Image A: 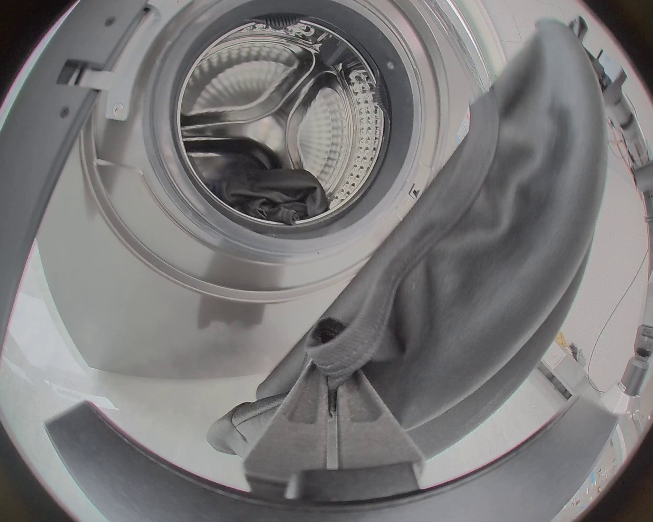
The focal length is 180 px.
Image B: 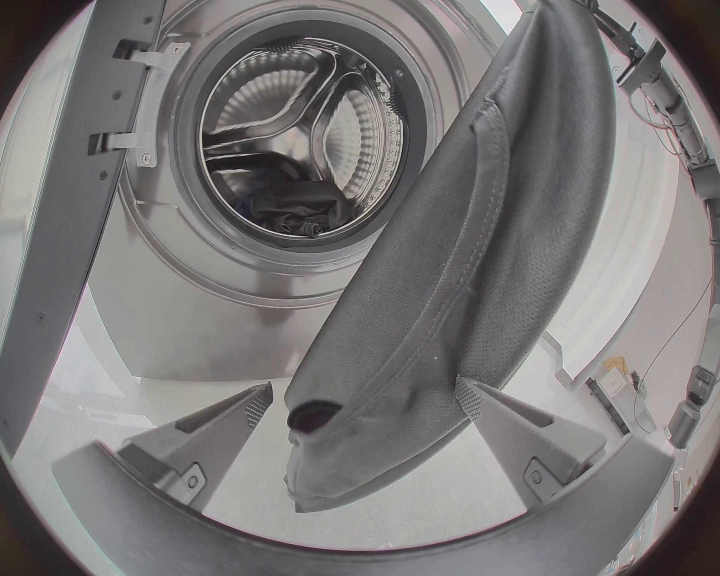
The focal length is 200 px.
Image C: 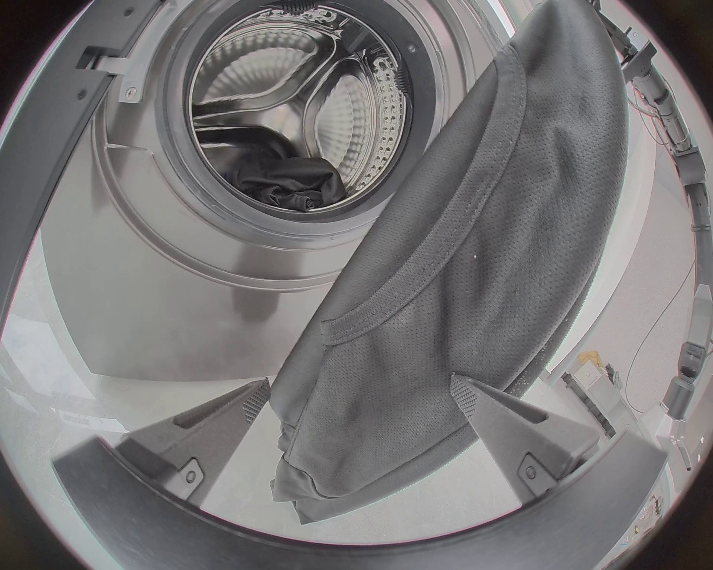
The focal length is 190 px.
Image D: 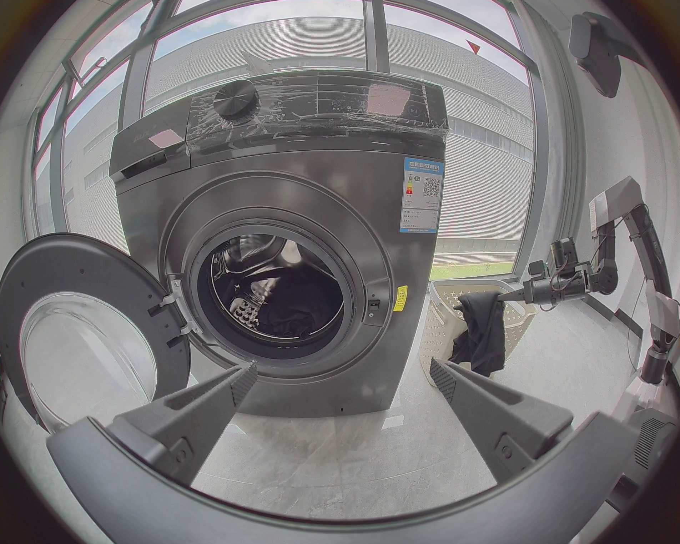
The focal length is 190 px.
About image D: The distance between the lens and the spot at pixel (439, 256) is 119 centimetres.
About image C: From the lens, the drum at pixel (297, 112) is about 32 centimetres away.
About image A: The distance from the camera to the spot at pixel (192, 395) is 23 centimetres.
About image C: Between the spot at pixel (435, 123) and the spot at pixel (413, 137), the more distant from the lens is the spot at pixel (413, 137).
